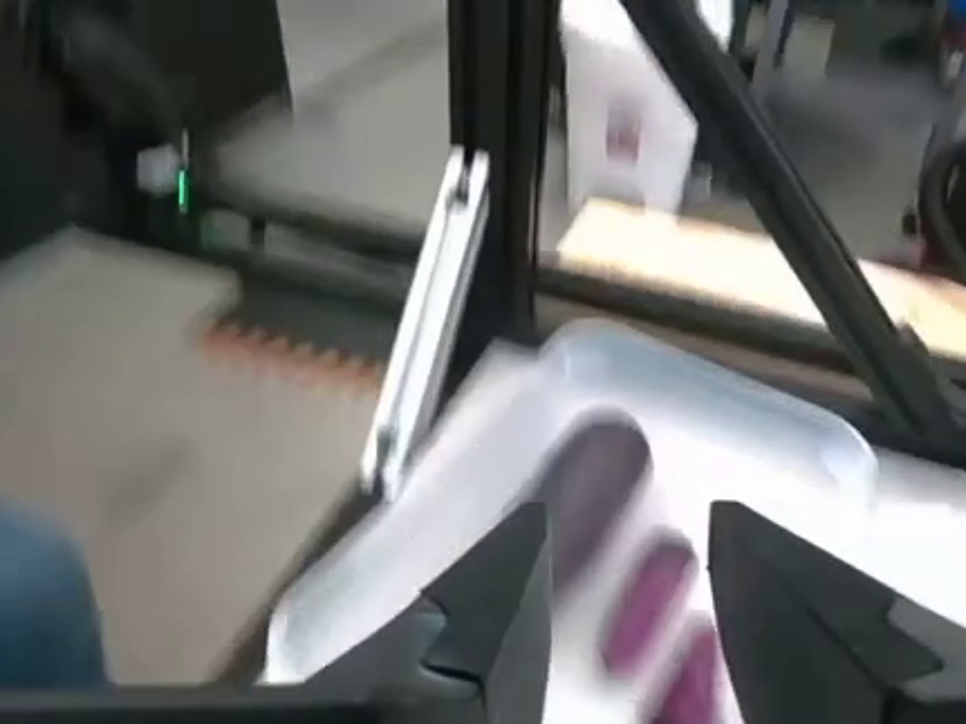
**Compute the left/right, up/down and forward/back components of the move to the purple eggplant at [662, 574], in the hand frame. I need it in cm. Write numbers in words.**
Three centimetres to the right, ten centimetres down, fifteen centimetres forward.

